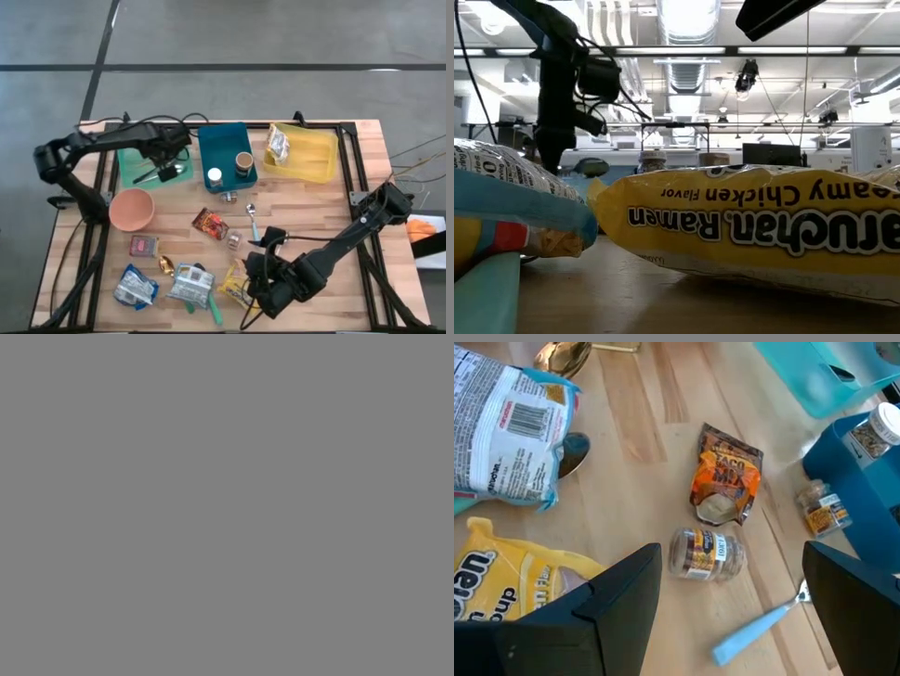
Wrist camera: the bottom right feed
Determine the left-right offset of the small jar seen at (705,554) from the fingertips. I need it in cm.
Left 1.5 centimetres
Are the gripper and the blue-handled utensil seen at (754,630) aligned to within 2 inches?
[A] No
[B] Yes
[A] No
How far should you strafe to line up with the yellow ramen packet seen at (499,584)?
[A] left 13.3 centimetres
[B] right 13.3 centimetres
[A] left 13.3 centimetres
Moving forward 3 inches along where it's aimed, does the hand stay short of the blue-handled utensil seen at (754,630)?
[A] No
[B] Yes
[B] Yes
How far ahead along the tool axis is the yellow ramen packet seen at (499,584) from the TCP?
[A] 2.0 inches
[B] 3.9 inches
[A] 2.0 inches
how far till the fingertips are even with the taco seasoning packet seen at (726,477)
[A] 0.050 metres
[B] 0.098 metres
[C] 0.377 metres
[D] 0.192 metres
[D] 0.192 metres
